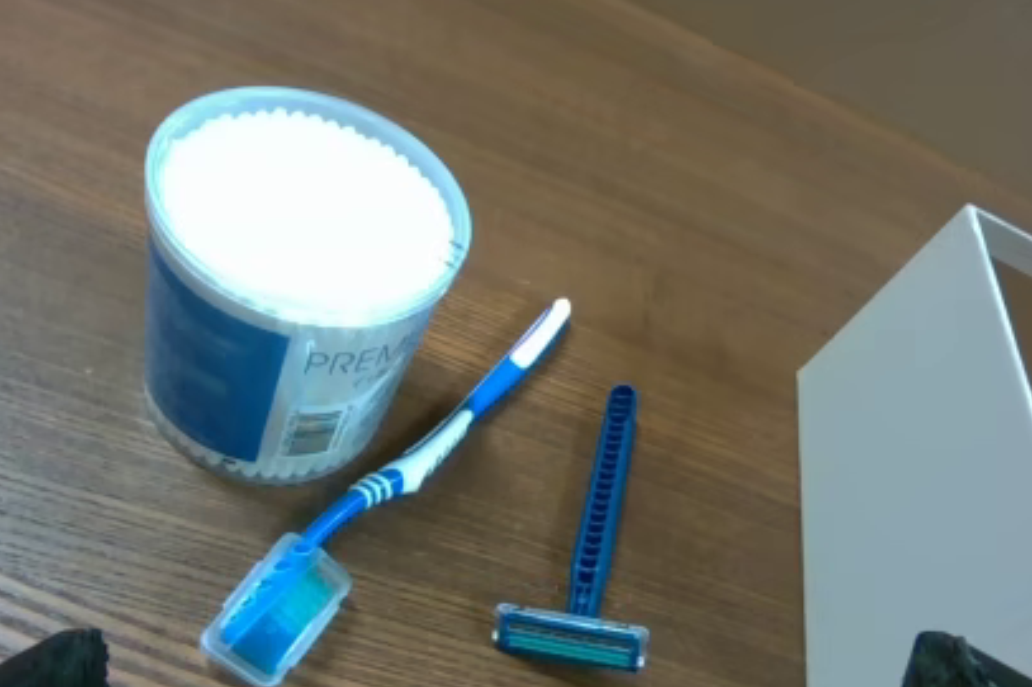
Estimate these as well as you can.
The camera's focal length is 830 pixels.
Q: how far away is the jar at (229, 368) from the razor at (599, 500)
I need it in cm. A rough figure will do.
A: They're about 13 cm apart.
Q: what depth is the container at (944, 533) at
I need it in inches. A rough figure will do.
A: The depth is 9 in.
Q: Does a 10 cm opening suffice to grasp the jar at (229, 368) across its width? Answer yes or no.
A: yes
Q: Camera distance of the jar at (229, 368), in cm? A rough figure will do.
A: About 20 cm from the camera.
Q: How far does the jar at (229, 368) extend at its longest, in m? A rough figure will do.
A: around 0.11 m
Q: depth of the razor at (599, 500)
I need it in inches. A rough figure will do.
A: I'd say 11 in.
